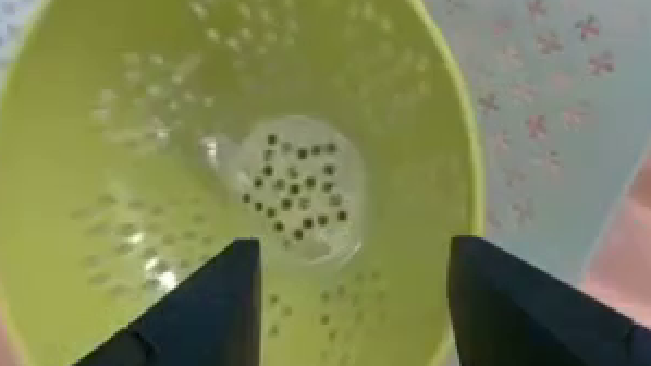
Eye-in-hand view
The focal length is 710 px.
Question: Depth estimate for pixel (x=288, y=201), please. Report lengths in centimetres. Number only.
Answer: 24.9

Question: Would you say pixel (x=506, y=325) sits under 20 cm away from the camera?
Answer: Yes.

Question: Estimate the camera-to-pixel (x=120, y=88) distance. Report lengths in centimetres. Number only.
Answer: 23.1

